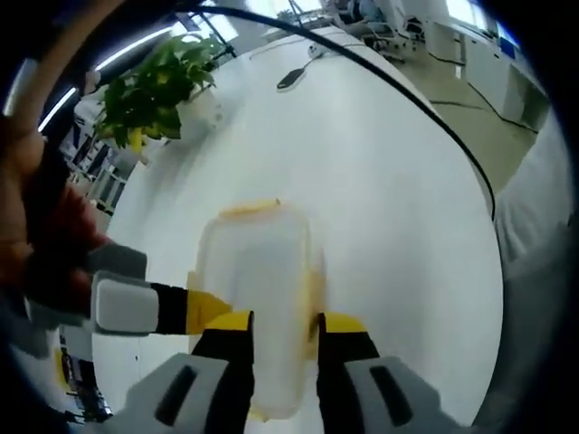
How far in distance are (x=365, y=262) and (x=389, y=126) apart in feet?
0.677

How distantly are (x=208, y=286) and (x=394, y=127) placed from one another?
13.81 inches

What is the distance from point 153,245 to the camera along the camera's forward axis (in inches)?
13.33

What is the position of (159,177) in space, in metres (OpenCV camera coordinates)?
(-0.382, -0.139, 0.470)

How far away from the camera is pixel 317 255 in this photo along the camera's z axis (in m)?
0.197

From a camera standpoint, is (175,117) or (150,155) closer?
(175,117)

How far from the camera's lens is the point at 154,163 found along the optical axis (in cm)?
56.8

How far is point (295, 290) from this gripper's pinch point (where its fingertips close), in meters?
0.070

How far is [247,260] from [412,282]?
0.616 ft

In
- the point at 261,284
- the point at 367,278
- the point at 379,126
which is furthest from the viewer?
the point at 379,126

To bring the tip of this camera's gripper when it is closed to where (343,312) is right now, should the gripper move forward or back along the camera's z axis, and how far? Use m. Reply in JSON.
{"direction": "forward", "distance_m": 0.039}

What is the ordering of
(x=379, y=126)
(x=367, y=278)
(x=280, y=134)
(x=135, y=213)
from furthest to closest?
(x=135, y=213) > (x=280, y=134) > (x=379, y=126) > (x=367, y=278)

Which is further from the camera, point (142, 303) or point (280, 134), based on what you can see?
point (280, 134)

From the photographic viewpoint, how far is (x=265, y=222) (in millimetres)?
242

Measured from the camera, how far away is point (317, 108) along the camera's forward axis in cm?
30.6

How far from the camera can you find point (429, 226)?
0.158 meters

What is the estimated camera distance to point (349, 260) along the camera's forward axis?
18.2cm

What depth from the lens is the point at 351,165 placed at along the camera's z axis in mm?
227

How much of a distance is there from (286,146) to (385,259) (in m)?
0.222

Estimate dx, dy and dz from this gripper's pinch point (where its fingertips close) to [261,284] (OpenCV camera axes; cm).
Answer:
(-2.6, 1.8, 8.4)

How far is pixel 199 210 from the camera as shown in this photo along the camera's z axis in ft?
1.018

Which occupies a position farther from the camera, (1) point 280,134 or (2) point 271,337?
(1) point 280,134

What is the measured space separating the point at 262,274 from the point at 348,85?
396 millimetres

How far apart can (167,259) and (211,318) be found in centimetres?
26.7

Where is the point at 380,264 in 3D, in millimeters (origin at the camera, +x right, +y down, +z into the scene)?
(91, 39, 167)

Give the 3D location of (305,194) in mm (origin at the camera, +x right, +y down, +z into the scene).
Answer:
(23, -36, 235)

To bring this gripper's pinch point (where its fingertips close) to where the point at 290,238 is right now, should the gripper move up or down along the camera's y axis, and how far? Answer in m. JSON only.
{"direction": "up", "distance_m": 0.034}
